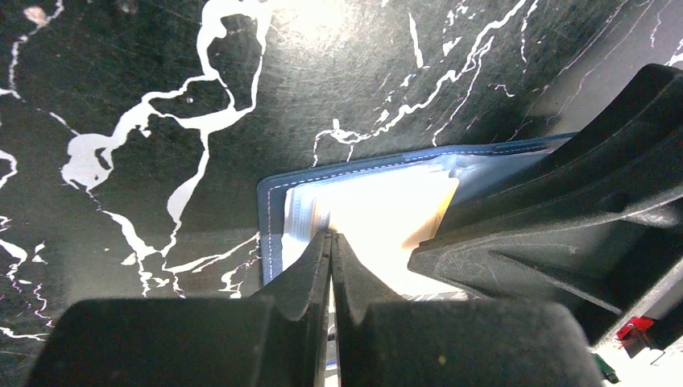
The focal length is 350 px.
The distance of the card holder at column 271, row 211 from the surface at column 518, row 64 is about 11 centimeters.
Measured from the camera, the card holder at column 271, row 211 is 13 centimeters away.
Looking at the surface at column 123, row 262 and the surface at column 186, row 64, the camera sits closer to the surface at column 186, row 64.
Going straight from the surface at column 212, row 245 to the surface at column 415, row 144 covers 9 centimeters.
